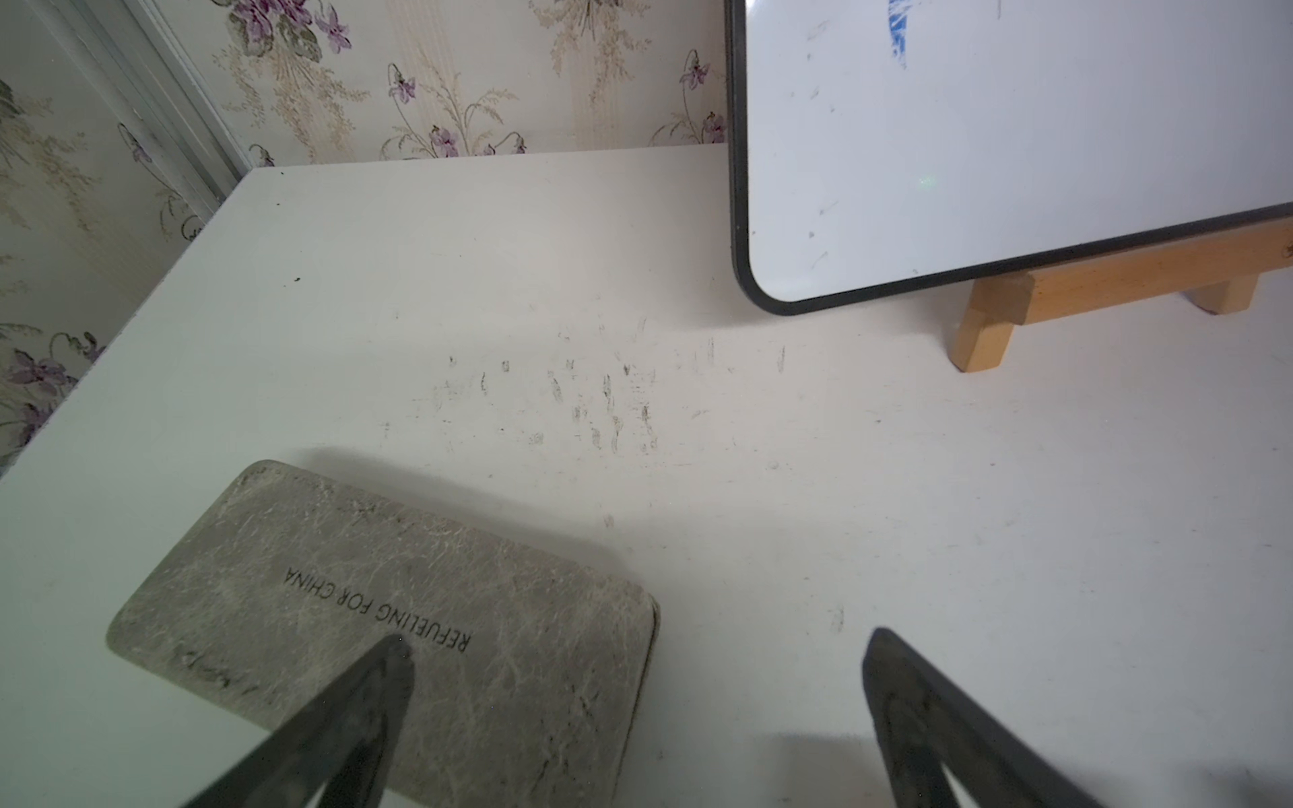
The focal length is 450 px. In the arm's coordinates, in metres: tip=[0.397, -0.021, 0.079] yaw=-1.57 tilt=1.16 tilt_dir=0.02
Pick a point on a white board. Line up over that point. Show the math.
White board: at (953, 139)
Spot straight below the gripper: (649, 707)
Gap right in the picture ≈ 0.119 m
Gap up in the picture ≈ 0.156 m
Picture right, in the arm's axes = (cos(yaw), sin(yaw)) = (cos(-1.57), sin(-1.57)) = (0.001, -1.000)
Picture up, in the arm's axes = (-sin(yaw), cos(yaw)) = (1.000, 0.001)
Move = gap right × picture right + gap up × picture up = 0.119 × (0.001, -1.000) + 0.156 × (1.000, 0.001) = (0.156, -0.119) m
New position = tip + move = (0.397, -0.021) + (0.156, -0.119) = (0.553, -0.140) m
Distance to move = √(0.156² + (-0.119)²) = 0.196 m
Lined up before the move (within 0.02 m)? 0.196 ≥ 0.02, so no
